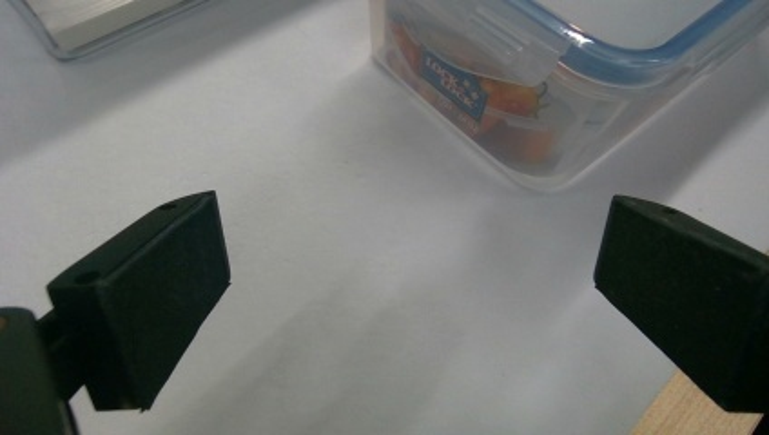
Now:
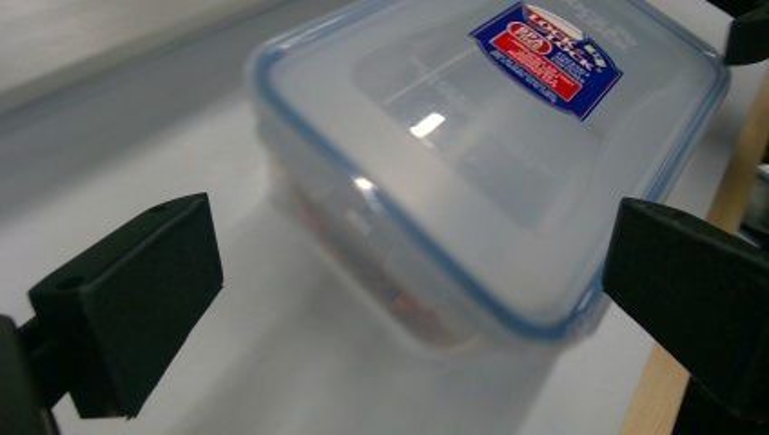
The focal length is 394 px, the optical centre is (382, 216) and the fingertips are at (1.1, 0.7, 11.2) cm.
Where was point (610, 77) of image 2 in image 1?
out of view
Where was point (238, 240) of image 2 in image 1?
[337, 101]
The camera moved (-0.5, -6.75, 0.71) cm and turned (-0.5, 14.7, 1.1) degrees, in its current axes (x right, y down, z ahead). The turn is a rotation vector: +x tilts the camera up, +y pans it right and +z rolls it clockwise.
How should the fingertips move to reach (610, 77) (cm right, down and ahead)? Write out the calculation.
In image 1: out of view, so can't triangulate
Depth ≈ 15.6 cm
Right of the camera = (x - centre x) · depth / focal length = (610 - 382) · 15.6 / 394 = 9.0 cm
Down from the camera = (y - centre y) · depth / focal length = (77 - 216) · 15.6 / 394 = -5.5 cm
From the fingertips = (right, down, depth) - fingertips = (9.0, -5.5, 15.6) - (1.1, 0.7, 11.2) = (7.9, -6.2, 4.4) cm
Between the fingers? no
